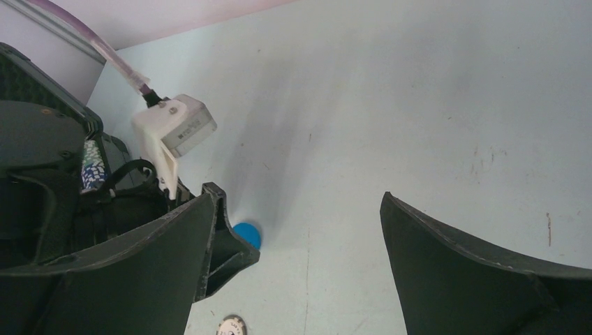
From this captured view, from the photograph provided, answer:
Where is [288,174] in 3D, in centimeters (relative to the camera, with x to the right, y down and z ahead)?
(-1.2, 0.8, 36.2)

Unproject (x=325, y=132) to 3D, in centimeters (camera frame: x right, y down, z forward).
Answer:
(3.2, -4.1, 35.7)

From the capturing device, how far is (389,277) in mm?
271

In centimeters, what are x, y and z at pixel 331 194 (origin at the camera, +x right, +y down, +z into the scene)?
(3.5, 2.9, 32.6)

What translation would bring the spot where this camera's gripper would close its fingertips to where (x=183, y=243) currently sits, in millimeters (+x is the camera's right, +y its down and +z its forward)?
(-41, 11, -39)

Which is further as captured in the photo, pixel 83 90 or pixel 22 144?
pixel 83 90

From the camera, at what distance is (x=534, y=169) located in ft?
0.806

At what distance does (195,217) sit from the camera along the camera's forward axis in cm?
12.3

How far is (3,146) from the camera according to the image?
0.139 meters

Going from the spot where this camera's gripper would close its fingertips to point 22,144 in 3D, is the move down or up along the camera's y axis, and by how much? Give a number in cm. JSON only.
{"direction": "up", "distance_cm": 2.8}

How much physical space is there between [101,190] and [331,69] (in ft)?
0.946

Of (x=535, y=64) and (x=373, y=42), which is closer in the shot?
(x=535, y=64)

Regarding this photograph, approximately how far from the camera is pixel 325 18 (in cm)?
42.4

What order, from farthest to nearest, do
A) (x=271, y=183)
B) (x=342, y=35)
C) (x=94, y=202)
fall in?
1. (x=342, y=35)
2. (x=271, y=183)
3. (x=94, y=202)

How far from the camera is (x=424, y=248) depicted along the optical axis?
100mm

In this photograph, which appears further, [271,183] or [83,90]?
[83,90]

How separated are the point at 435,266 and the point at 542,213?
0.206 m

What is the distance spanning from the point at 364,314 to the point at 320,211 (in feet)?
0.356

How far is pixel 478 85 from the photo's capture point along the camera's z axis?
0.291 metres

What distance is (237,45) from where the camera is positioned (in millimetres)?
504

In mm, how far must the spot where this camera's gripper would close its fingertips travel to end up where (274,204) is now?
211

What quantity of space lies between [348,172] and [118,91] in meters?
0.582

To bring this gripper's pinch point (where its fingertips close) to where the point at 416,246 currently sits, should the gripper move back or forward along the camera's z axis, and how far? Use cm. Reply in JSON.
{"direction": "back", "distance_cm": 4.3}

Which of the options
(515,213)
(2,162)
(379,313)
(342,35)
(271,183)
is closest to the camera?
(2,162)

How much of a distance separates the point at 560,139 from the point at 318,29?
1.019 ft

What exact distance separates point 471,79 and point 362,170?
139mm

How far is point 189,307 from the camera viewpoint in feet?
0.385
